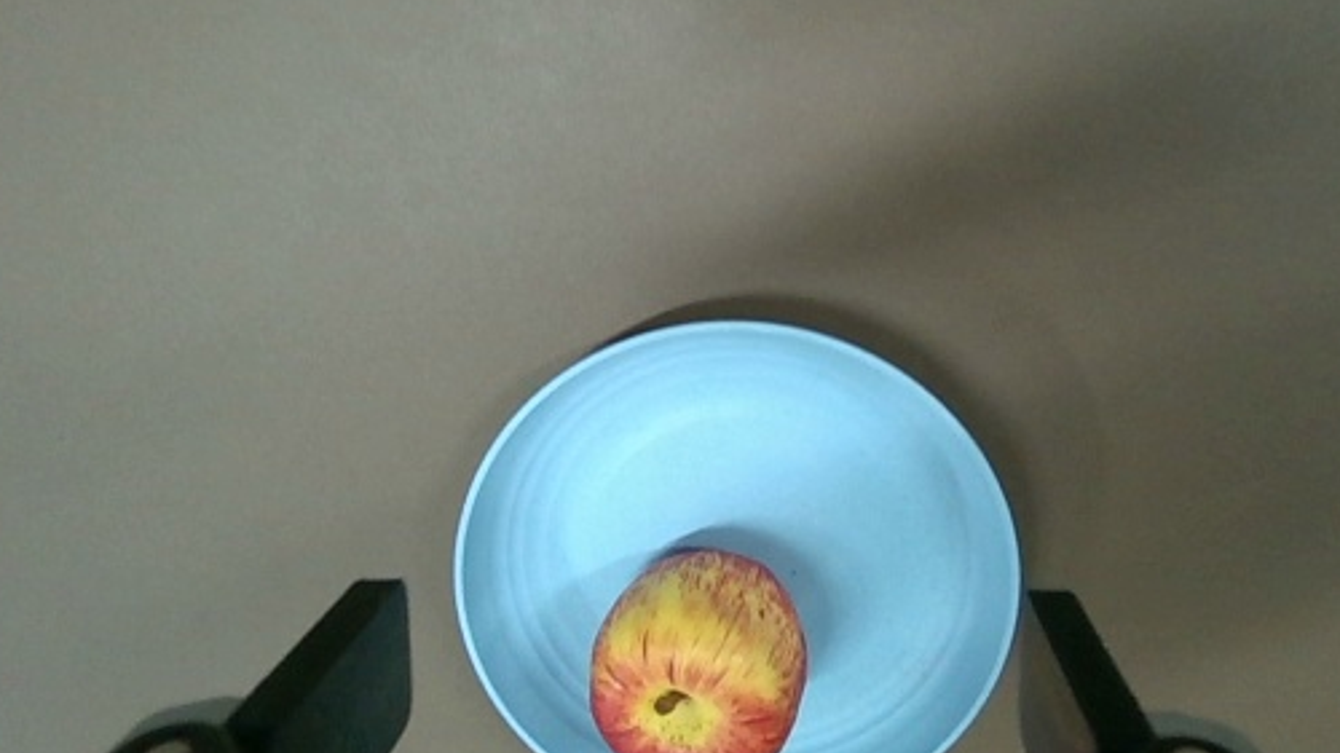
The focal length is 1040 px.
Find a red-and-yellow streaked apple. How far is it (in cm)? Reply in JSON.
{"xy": [698, 668], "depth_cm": 32.6}
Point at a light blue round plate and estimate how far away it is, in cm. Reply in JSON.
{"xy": [719, 438], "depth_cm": 37.4}
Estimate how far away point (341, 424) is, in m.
0.379
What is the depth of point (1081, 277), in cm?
36.2
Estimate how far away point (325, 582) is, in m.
0.394
